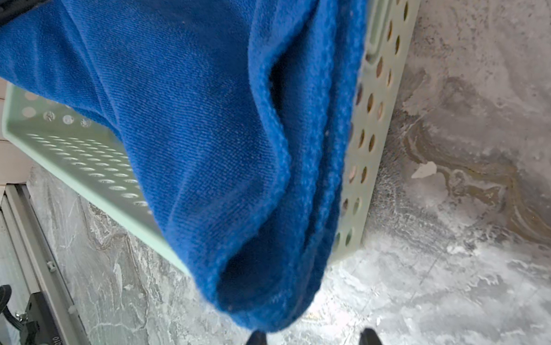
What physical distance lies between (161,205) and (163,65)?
0.060 m

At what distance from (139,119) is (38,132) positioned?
0.221m

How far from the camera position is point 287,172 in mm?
97

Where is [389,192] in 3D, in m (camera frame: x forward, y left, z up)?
(0.162, -0.062, -0.010)

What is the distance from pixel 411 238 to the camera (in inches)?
6.03

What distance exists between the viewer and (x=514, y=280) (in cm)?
12.4

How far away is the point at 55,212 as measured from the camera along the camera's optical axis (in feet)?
1.443

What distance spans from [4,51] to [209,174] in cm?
21.1

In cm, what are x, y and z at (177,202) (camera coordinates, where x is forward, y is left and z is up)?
(11.5, 3.3, -1.0)

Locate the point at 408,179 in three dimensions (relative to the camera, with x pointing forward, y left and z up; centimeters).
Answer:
(15.6, -7.0, -0.3)

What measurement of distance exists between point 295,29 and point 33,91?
219 mm

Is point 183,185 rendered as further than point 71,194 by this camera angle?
No

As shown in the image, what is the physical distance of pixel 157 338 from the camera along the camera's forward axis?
28.5cm

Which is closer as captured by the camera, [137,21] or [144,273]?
[137,21]

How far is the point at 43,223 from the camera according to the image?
0.463 m

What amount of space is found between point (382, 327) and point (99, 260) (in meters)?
0.313

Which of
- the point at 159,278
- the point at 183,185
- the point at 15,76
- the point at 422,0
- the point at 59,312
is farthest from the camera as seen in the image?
the point at 59,312

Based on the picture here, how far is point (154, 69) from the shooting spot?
0.480 feet

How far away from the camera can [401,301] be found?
155 mm

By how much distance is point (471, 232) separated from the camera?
0.136m

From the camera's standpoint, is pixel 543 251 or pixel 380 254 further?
pixel 380 254

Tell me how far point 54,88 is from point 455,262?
263 mm

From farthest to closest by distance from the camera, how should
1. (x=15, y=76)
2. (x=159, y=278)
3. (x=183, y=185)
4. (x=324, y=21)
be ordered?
(x=159, y=278), (x=15, y=76), (x=183, y=185), (x=324, y=21)
